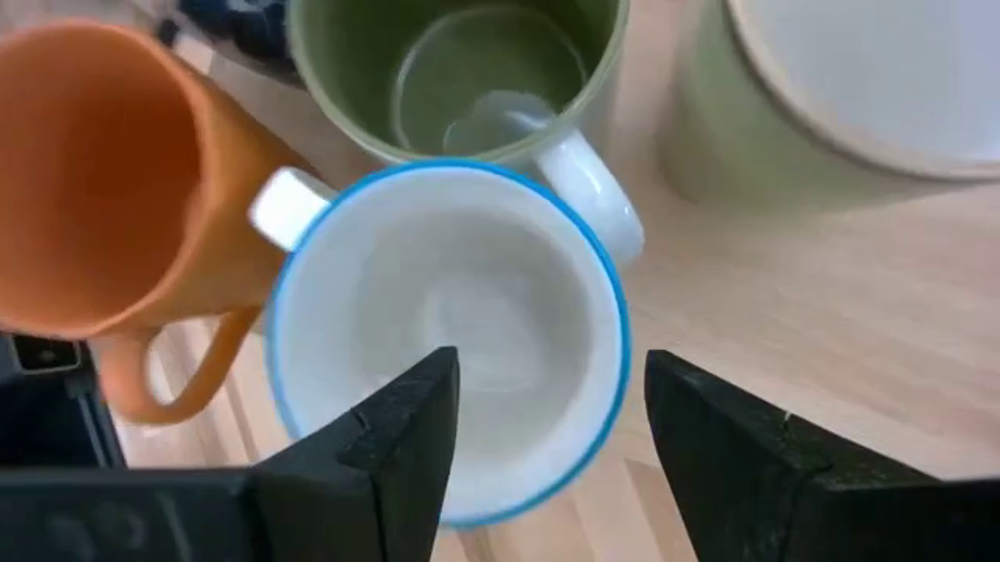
<question>Which way in the image would the orange mug at (141,161) need to slide to cover the blue-rimmed mug at (446,256), left or right?</question>
<answer>Right.</answer>
<question>To guide a person at the camera from the blue-rimmed mug at (446,256) to the orange mug at (141,161), do I say go left or right?</question>
<answer>Left.</answer>
